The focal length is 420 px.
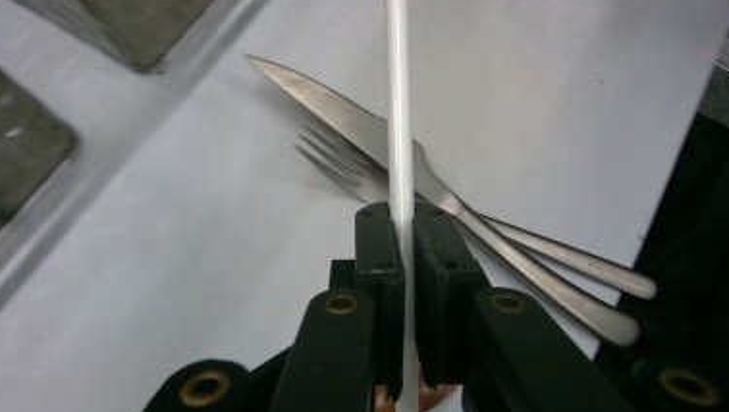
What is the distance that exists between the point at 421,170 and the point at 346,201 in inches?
1.58

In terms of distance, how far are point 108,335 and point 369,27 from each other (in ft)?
0.668

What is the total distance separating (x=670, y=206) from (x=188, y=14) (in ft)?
1.017

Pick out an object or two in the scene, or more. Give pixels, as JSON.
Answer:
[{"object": "long white chopstick", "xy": [398, 93]}]

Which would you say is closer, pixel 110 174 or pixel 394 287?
pixel 394 287

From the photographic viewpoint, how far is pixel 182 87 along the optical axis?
0.714ft

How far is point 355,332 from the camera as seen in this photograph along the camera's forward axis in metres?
0.064

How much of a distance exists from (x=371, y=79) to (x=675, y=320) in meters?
0.235

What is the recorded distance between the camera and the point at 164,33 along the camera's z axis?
0.690 ft

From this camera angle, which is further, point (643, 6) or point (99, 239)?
point (643, 6)

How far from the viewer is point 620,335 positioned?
0.650 ft

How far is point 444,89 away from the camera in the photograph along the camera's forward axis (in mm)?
231

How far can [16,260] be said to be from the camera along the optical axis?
0.188 metres

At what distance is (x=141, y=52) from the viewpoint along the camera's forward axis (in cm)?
20.5

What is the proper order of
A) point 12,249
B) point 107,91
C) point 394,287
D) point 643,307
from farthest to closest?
point 643,307 → point 107,91 → point 12,249 → point 394,287

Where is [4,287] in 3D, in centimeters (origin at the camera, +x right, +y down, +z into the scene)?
(-16.0, 3.6, 18.4)

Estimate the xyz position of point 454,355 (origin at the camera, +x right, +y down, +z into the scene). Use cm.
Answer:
(1.7, 2.8, 7.8)

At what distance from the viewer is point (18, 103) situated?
16.3 cm
